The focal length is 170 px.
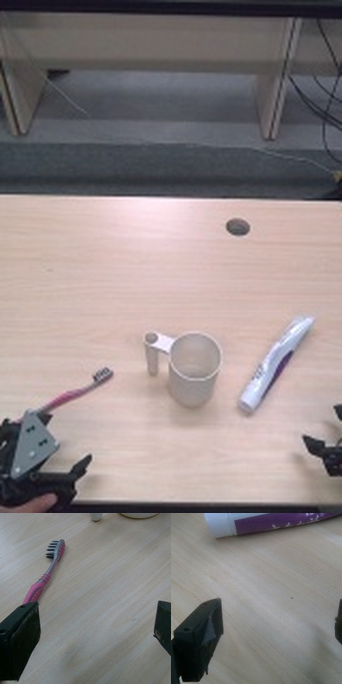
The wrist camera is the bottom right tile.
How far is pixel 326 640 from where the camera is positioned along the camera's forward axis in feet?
0.384

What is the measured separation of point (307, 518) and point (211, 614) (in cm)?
12.9

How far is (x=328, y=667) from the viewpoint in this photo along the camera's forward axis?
0.110 metres

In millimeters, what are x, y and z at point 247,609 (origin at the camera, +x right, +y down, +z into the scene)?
(-7, 8, 132)

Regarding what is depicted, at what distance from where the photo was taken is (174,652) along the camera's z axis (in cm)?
6.4

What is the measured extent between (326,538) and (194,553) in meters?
0.124

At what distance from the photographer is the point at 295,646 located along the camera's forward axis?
117mm

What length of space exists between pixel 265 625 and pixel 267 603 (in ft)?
0.057

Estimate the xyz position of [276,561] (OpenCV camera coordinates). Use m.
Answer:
(0.018, -0.033, 0.148)

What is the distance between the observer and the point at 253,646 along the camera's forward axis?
120mm

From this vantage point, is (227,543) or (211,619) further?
(227,543)

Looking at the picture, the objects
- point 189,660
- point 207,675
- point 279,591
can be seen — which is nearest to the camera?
point 189,660

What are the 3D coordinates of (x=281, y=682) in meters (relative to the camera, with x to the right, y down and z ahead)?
(0.016, 0.054, 0.109)

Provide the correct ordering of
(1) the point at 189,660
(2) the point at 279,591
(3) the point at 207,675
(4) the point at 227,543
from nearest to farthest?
(1) the point at 189,660
(3) the point at 207,675
(2) the point at 279,591
(4) the point at 227,543

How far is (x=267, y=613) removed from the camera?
129 mm

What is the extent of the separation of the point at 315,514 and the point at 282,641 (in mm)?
118

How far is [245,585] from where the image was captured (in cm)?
14.1

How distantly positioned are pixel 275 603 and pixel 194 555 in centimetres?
8.9

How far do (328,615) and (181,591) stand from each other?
0.119 metres

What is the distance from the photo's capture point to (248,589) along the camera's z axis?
0.139m

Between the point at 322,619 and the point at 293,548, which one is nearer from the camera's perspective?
the point at 322,619

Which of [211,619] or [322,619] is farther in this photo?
[322,619]

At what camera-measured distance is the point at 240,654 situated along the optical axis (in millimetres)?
119
